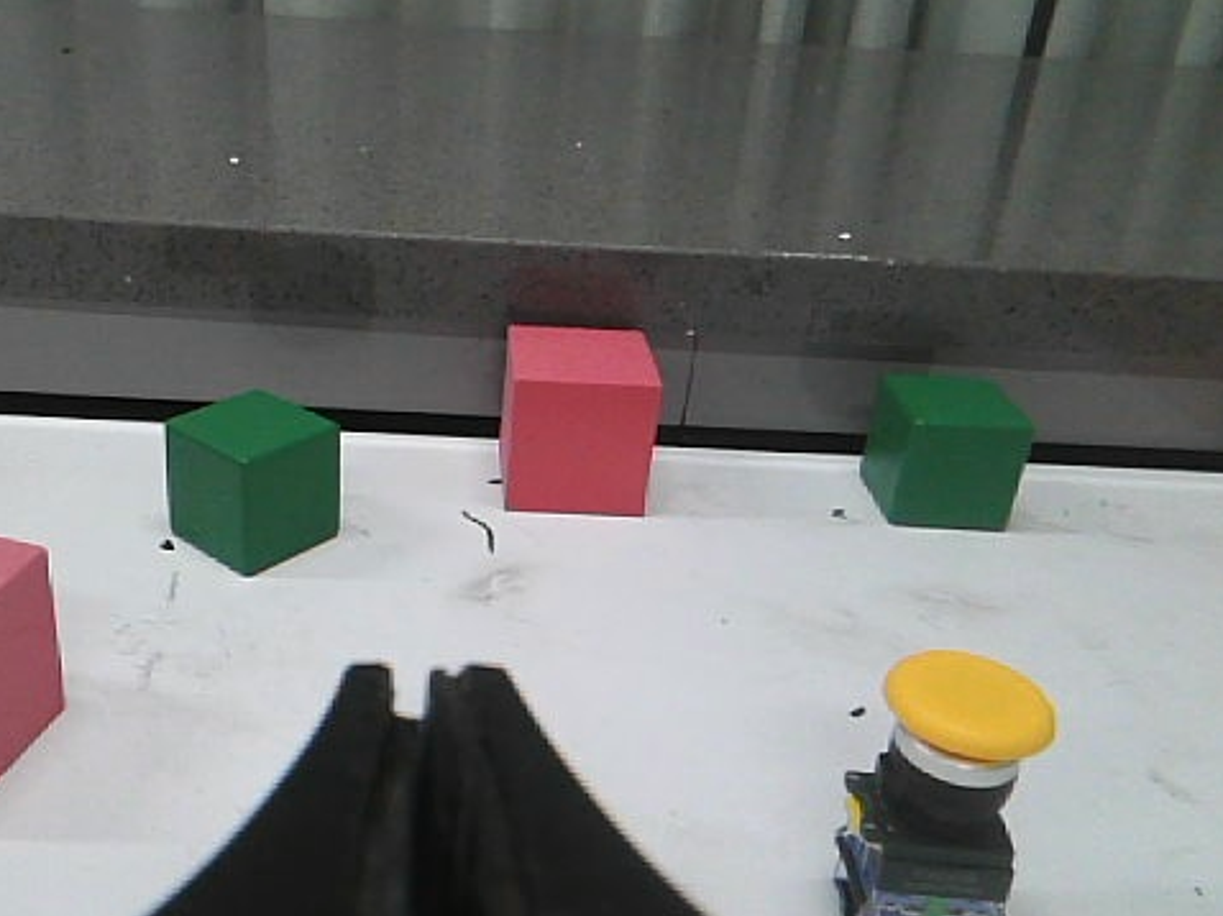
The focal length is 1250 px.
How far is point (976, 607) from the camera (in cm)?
47.0
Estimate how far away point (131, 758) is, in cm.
37.4
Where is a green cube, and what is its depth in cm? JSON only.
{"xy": [252, 461], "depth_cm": 44.5}
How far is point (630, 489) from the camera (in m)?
0.514
